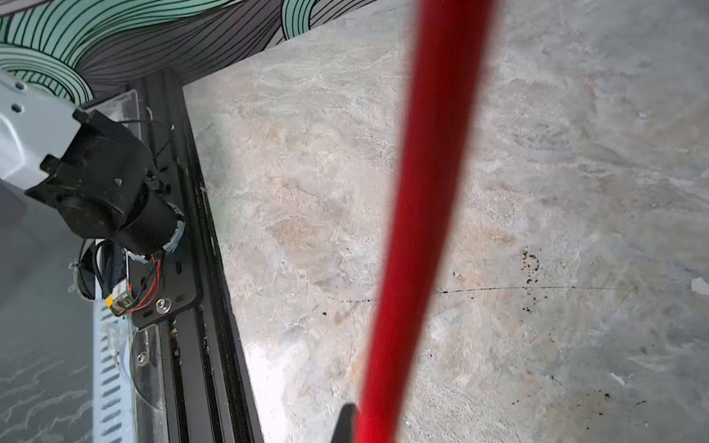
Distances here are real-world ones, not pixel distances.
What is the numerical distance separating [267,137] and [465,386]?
0.366 metres

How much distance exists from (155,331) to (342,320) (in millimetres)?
196

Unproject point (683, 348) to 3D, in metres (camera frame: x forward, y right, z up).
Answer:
(0.286, 0.268, -0.097)

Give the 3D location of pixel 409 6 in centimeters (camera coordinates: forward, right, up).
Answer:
(56.7, 8.8, 32.2)

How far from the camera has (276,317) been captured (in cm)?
36.0

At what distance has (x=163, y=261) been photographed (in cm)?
40.2

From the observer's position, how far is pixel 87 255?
1.429ft

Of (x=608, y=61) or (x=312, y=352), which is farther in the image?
(x=608, y=61)

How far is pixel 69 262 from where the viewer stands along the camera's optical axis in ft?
1.430

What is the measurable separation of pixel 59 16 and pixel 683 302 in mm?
789

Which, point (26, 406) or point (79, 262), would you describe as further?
point (79, 262)

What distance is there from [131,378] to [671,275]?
0.511 m

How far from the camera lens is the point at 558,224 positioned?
35.4 cm

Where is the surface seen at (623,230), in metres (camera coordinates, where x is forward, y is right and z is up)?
(0.340, 0.260, -0.008)

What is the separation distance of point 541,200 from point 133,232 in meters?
0.420

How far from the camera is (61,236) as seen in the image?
1.503ft

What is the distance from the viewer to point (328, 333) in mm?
344

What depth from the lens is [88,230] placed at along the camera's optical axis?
330mm

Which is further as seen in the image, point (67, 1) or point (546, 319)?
point (67, 1)

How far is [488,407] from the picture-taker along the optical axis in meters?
0.292

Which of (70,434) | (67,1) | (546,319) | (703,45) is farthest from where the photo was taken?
(67,1)

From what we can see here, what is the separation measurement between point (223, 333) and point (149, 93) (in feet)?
1.342

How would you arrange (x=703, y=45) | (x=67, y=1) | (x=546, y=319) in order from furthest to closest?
(x=67, y=1), (x=703, y=45), (x=546, y=319)
